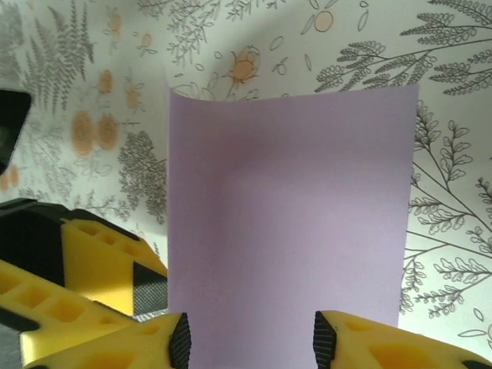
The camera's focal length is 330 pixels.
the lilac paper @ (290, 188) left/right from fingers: 21 mm to the right
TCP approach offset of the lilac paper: 86 mm
